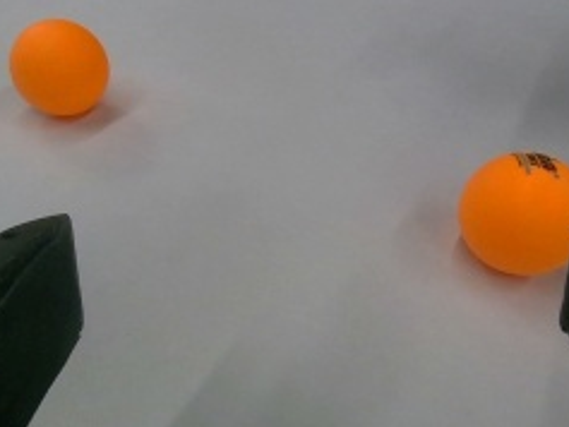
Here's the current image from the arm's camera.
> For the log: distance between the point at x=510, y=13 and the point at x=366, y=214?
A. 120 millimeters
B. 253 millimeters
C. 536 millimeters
B
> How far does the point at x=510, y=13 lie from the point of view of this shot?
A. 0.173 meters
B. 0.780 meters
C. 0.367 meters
C
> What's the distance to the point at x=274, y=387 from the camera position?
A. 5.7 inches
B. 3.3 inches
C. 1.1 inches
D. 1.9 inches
A
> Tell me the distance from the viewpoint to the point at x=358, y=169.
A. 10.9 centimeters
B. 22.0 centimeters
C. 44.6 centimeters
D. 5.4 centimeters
B
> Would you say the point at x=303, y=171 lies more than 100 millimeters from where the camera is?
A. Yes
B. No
A
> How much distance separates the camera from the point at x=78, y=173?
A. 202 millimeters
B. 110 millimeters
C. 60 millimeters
A
